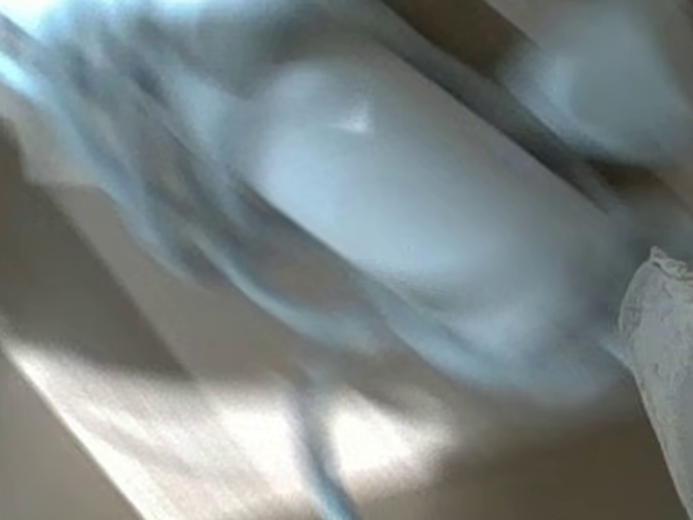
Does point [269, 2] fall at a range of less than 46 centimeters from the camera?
yes
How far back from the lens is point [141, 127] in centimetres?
~18.8 centimeters
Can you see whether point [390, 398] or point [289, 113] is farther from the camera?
point [390, 398]
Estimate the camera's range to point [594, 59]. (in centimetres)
~17.1 centimeters
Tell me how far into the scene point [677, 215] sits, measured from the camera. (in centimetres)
~20.0 centimeters
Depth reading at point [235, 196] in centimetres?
~18.9 centimeters
